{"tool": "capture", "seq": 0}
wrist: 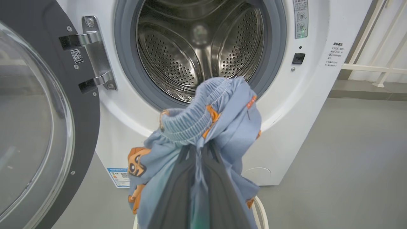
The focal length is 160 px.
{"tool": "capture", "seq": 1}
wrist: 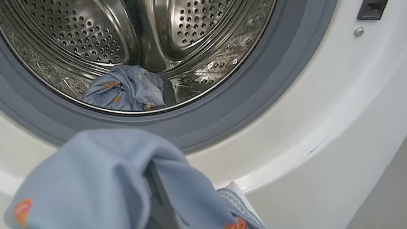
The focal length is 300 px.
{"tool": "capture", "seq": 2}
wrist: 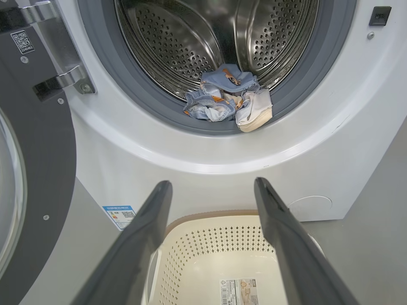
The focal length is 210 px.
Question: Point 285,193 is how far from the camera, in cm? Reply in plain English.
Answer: I'd estimate 40.6 cm.

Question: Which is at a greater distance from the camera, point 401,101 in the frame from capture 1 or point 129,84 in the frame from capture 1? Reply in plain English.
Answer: Point 129,84 in the frame from capture 1 is farther.

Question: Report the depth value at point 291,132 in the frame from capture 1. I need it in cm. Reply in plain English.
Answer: Estimated at 33.5 cm.

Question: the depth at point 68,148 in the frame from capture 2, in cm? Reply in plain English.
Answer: Somewhere near 26.7 cm.

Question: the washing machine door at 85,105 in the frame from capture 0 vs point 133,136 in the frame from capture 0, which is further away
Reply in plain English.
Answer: Point 133,136 in the frame from capture 0 sits farther back.

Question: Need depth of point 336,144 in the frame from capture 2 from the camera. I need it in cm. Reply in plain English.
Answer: Estimated at 31.7 cm.

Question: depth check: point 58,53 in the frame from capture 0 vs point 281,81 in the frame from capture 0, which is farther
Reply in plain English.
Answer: Point 281,81 in the frame from capture 0 is further.

